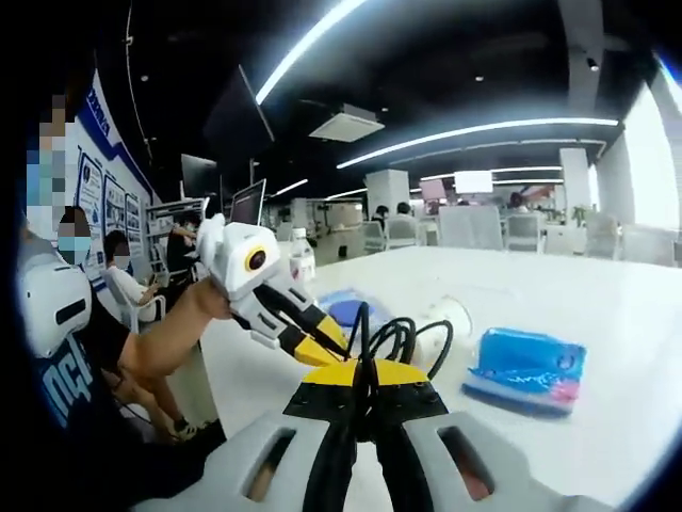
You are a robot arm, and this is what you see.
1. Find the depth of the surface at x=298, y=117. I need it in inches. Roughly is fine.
118 in
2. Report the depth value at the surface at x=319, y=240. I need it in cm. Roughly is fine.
524 cm
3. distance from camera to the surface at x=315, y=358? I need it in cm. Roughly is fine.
20 cm
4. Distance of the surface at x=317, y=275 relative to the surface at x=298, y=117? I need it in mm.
3338 mm
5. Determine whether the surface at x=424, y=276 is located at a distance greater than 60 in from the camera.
No
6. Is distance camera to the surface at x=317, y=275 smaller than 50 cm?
No
